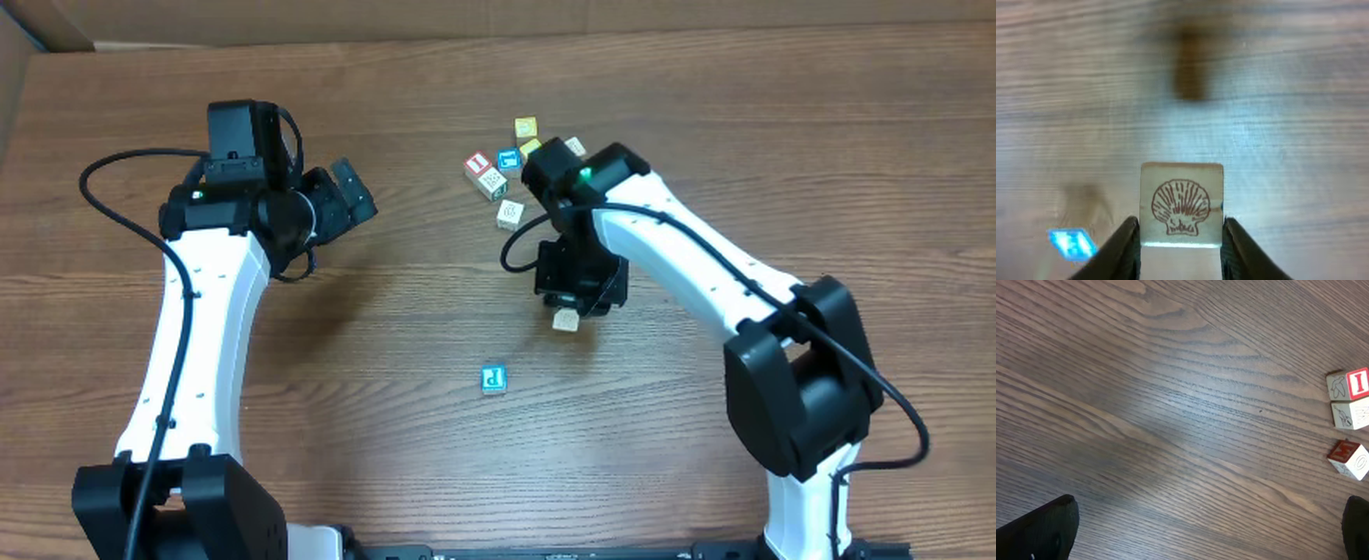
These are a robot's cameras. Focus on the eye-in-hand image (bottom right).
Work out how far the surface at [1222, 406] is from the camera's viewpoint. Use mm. Approximately 261mm
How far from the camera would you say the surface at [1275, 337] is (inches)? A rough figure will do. Approximately 10in
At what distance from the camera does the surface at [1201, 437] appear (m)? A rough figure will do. Approximately 0.26m
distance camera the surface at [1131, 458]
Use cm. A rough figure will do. Approximately 25cm
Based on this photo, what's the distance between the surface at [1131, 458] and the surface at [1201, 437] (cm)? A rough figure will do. Approximately 7cm
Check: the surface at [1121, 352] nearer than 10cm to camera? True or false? False
